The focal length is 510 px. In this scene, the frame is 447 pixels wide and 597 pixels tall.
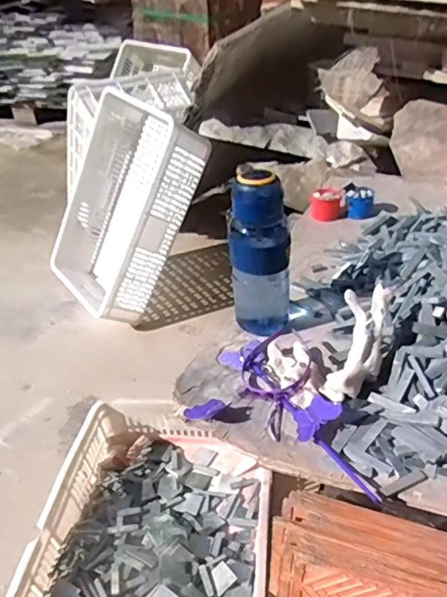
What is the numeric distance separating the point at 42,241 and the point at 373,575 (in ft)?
5.706

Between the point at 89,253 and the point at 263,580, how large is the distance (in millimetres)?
1281

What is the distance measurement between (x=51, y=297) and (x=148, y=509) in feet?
3.103

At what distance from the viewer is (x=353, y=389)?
2.040ft

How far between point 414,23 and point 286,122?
478mm

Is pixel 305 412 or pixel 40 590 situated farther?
pixel 40 590

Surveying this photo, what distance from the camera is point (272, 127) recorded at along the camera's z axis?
1.486 metres

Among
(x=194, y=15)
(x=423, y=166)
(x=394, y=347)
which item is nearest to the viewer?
(x=394, y=347)

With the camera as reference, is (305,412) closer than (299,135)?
Yes

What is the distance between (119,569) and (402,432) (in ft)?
2.030

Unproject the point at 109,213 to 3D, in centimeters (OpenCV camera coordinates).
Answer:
(-35.1, -23.9, 177.8)

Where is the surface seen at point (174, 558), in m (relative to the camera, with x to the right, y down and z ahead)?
(-0.093, 0.481, 0.873)

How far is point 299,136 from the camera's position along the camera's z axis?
4.828 feet

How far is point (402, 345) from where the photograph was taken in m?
0.666

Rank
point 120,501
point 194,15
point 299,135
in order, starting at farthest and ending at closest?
point 194,15 > point 299,135 > point 120,501

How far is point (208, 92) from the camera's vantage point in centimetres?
139.2

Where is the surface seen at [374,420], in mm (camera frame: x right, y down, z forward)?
(189, 153, 605)

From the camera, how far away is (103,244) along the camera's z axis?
70.54 inches

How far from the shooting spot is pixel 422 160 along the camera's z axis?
1.284 metres

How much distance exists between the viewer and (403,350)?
0.651 metres

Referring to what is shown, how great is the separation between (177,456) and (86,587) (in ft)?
1.182

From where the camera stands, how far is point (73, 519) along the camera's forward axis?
0.988m

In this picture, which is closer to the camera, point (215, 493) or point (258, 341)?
point (258, 341)
